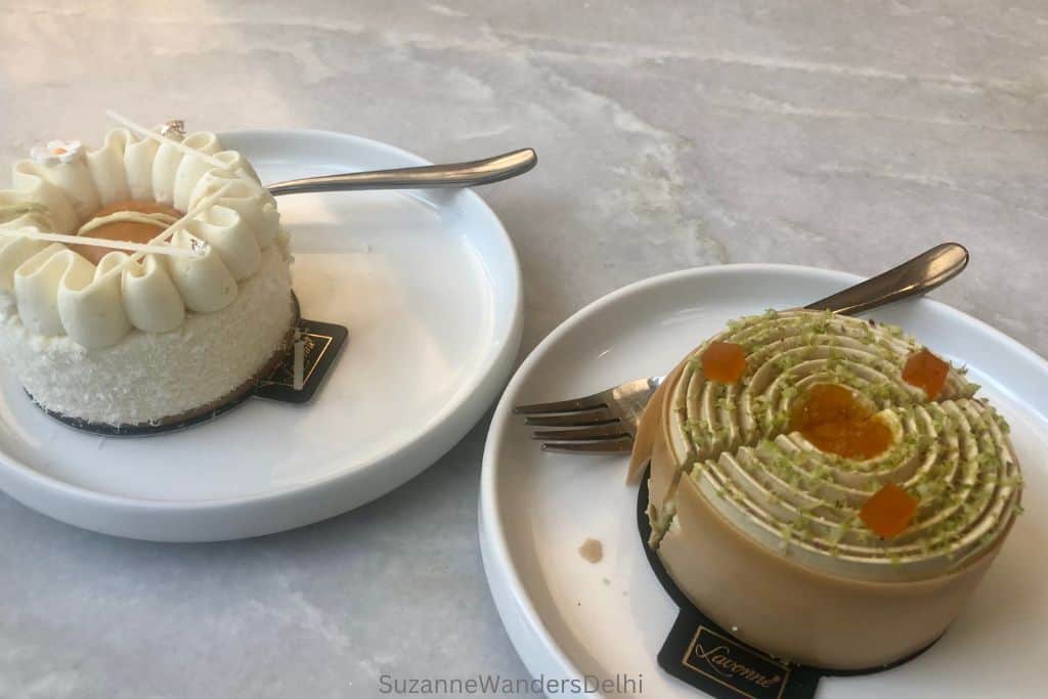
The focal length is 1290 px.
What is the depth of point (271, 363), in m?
0.369
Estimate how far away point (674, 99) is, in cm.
50.6
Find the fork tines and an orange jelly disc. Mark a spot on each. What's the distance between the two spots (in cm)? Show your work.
Fork tines: at (577, 426), depth ≈ 34.2 cm
Orange jelly disc: at (125, 226), depth ≈ 35.2 cm
Offset across the image ≈ 13.4 cm
Depth offset = 35.2 − 34.2 = 1.0 cm
Straight-line distance = √(offset across the image² + depth offset²) = √(13.4² + 1.0²) = 13.4 cm
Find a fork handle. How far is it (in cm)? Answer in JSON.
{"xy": [420, 175], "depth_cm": 42.2}
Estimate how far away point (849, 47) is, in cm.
53.3
